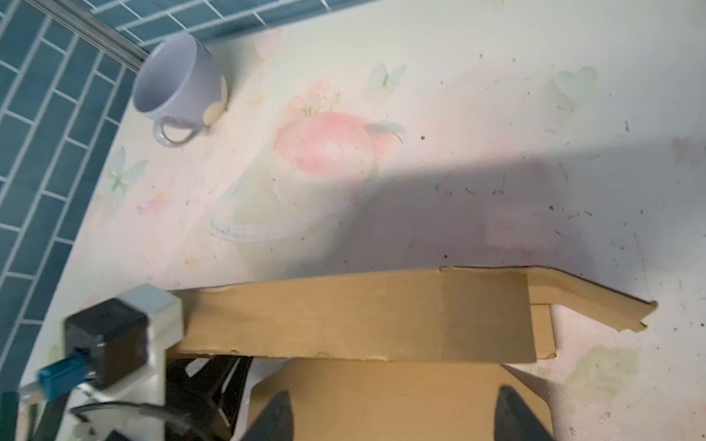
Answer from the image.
Of pixel (183, 206) and pixel (219, 32), the more distant from the viewpoint is pixel (219, 32).
Depth-wise, pixel (14, 284) exceeds pixel (376, 91) by 22.4 cm.
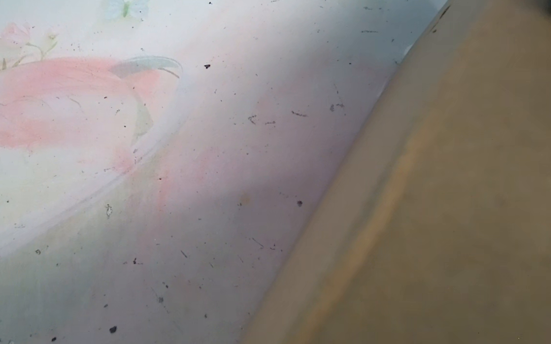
Of pixel (161, 203) and pixel (45, 16), the more distant from the viewpoint is pixel (45, 16).
Depth-wise, pixel (175, 128) exceeds pixel (75, 253) by 4.2 cm.
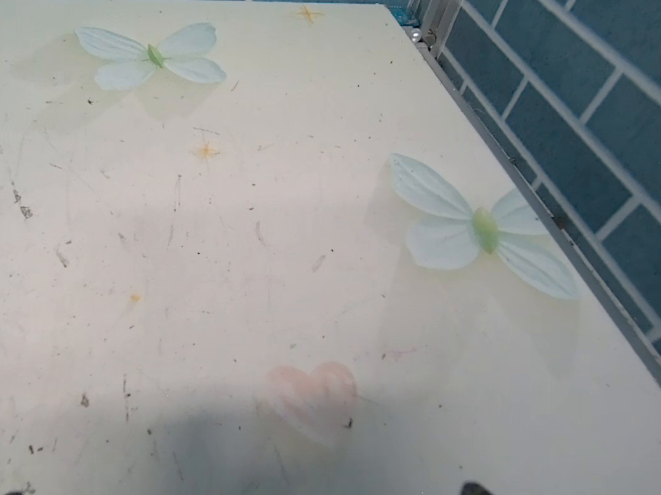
Of pixel (439, 109) and pixel (256, 387), the more distant from the viewpoint is pixel (439, 109).
Depth-wise, pixel (76, 105) exceeds pixel (318, 446) by 8.5 cm.
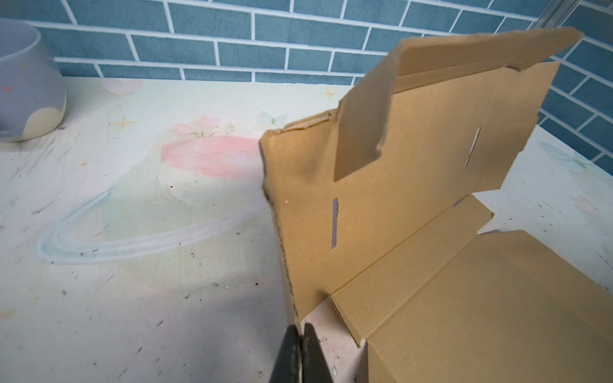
Of pixel (91, 191) and pixel (187, 287), the more distant from the viewpoint is pixel (91, 191).
Depth-wise, pixel (90, 33) exceeds pixel (102, 225) by 12.4 cm.
